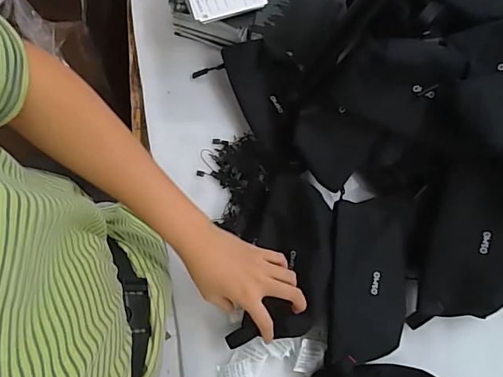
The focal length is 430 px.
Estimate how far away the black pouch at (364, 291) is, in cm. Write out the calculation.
Endpoints: (374, 198), (364, 363)
True size: about 20.2 cm
Apparent size = sqrt((374 - 364)^2 + (363 - 198)^2) = 165 px
Distance = focal length * true size / apparent size = 430 * 20.2 / 165 = 52.6 cm
